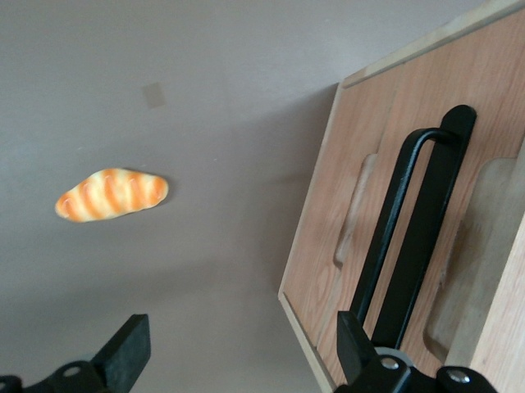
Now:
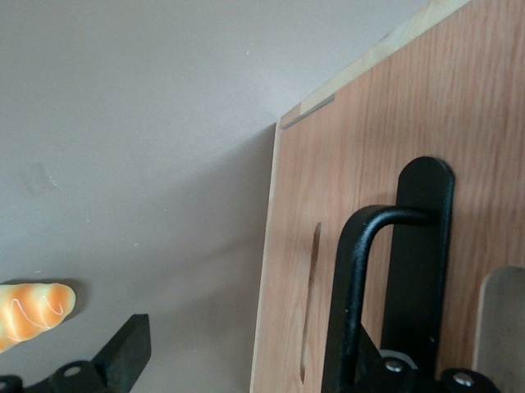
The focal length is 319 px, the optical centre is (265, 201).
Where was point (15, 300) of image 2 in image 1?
[132, 180]
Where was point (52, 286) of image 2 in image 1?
[155, 177]
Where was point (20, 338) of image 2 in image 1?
[131, 208]
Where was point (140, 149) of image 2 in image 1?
[231, 85]
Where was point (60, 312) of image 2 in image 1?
[158, 196]
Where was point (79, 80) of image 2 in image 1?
[194, 23]
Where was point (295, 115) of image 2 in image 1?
[359, 77]
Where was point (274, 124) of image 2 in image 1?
[337, 83]
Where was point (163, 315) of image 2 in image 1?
[226, 218]
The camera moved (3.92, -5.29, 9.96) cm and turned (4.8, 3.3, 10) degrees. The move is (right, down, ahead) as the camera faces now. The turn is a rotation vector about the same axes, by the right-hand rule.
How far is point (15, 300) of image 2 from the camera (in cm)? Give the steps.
Same point in image 1: (132, 180)
Lens distortion: small
Without the rotation = (132, 180) rotated by (-4.8, -3.3, -10) degrees = (110, 232)
Parallax in x = 110 - 15 = 95 px
Pixels from centre = 110 - 265 = -155 px
Depth = (focal length * move right - pixels from centre * move ahead) / parallax = (319 * 3.92 - (-155) * 9.96) / 95 = (1250.48 - (-1543.8)) / 95 = 2794.28 / 95 = 29.4 cm
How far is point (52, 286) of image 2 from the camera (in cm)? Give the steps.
Same point in image 1: (155, 177)
Lens distortion: small
Without the rotation = (155, 177) rotated by (-4.8, -3.3, -10) degrees = (134, 225)
Parallax in x = 134 - 52 = 82 px
Pixels from centre = 134 - 265 = -131 px
Depth = (focal length * move right - pixels from centre * move ahead) / parallax = (319 * 3.92 - (-131) * 9.96) / 82 = (1250.48 - (-1304.76)) / 82 = 2555.24 / 82 = 31.2 cm
